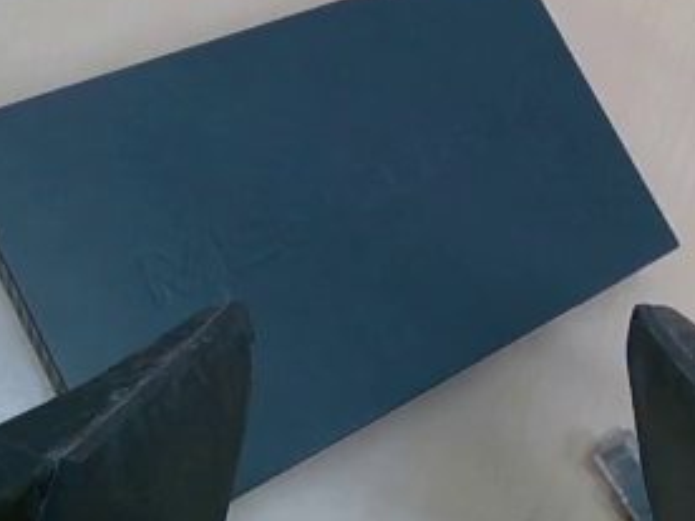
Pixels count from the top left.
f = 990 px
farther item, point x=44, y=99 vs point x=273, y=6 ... point x=273, y=6
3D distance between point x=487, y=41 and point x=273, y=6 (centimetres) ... 6.1
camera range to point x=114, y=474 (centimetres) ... 10.2
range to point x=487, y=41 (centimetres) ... 26.3
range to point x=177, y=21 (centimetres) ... 26.7
